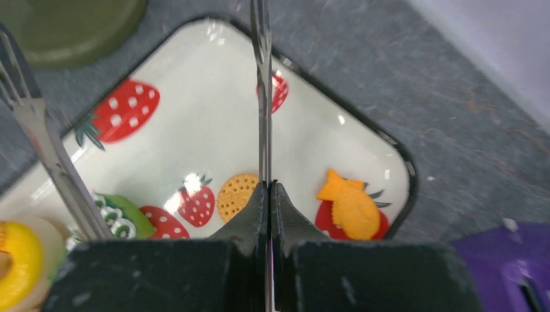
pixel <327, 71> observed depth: 277 mm
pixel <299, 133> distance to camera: 256 mm
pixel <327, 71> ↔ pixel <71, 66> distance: 247 mm
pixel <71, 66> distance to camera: 265 mm
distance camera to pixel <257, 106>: 259 mm
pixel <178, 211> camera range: 237 mm
